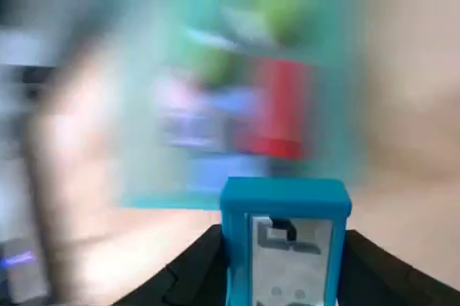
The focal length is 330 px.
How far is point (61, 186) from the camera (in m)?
0.425
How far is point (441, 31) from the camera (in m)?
0.167
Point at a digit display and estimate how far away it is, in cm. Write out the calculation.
Pixel: (290, 240)
Edges: (252, 279), (325, 284)
Size in the image = √((325 - 252)² + (284 - 279)²) = 73 px
Real size ≈ 2.1 cm
Depth = focal length · real size / size in the image = 330 · 2.1 / 73 = 9.5 cm
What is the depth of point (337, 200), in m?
0.088
